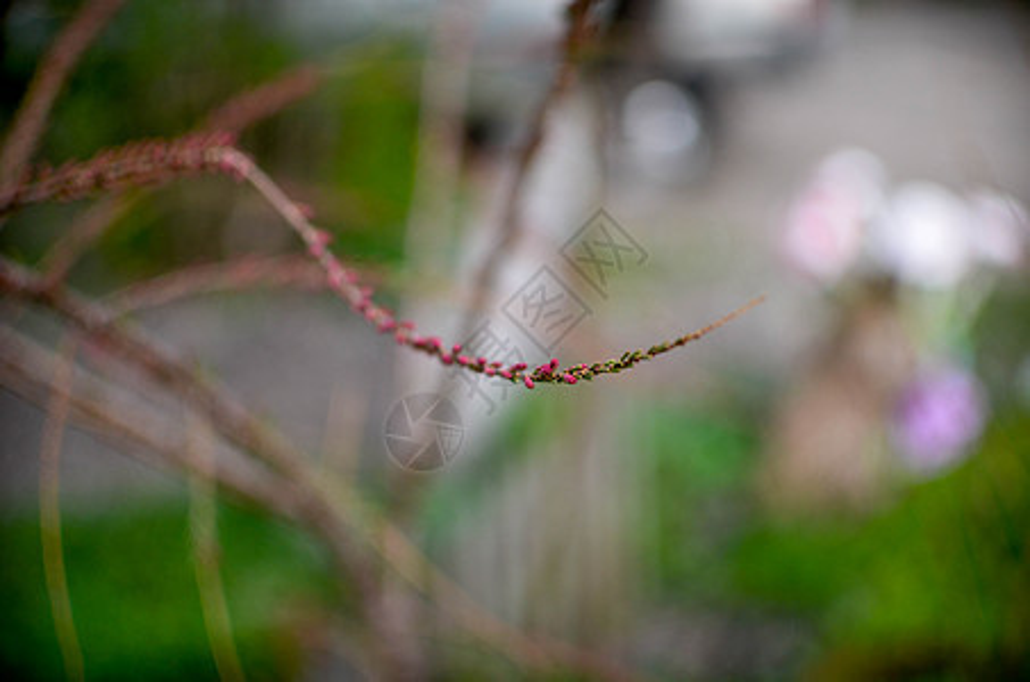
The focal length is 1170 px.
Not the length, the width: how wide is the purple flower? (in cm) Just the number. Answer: 6.5
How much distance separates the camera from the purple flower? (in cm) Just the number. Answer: 69.4
